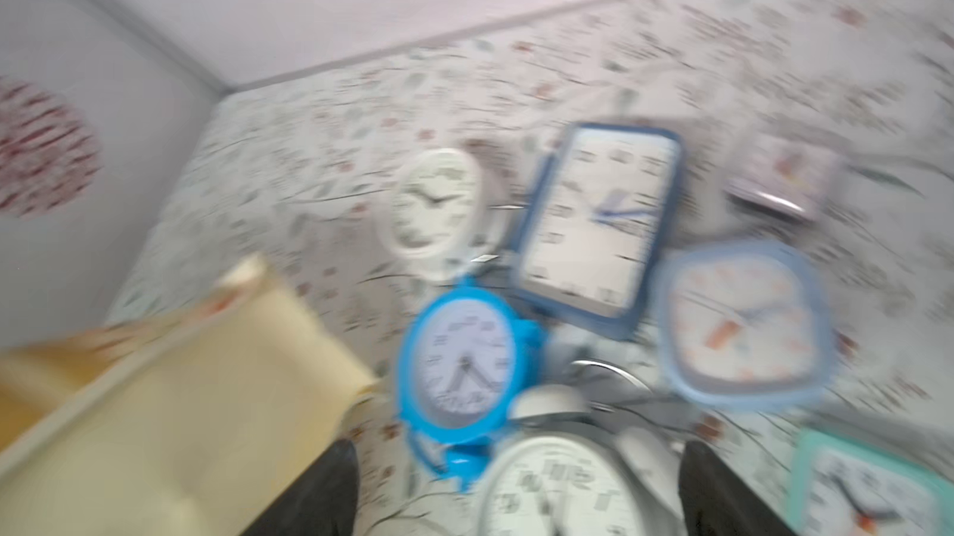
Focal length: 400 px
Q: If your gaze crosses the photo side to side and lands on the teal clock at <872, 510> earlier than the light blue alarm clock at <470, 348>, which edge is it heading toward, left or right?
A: left
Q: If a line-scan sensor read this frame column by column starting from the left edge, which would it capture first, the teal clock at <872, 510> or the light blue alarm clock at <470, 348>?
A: the light blue alarm clock
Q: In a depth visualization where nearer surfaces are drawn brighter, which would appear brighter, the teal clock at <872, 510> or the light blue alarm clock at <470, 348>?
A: the teal clock
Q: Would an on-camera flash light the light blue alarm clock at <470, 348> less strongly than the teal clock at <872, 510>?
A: yes
